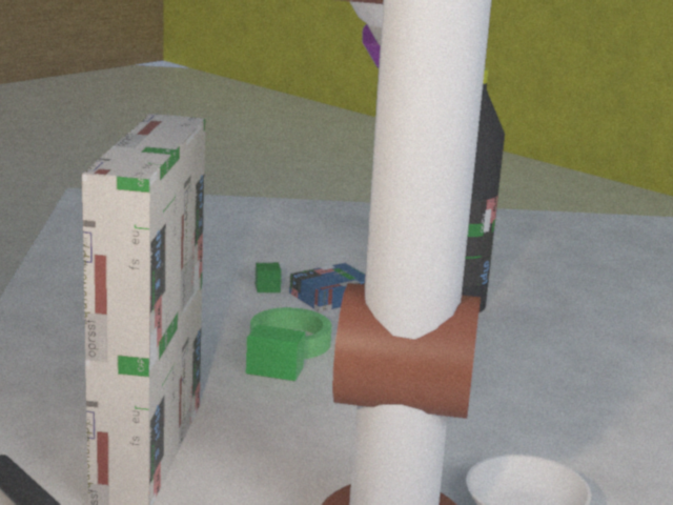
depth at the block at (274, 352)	130.2 cm
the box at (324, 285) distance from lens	150.1 cm
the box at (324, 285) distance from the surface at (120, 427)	51.6 cm
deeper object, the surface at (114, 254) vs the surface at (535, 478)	the surface at (535, 478)
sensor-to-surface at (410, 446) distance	94.1 cm
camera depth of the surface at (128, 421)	102.4 cm
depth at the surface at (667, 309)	156.6 cm
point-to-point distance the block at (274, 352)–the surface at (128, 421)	30.1 cm
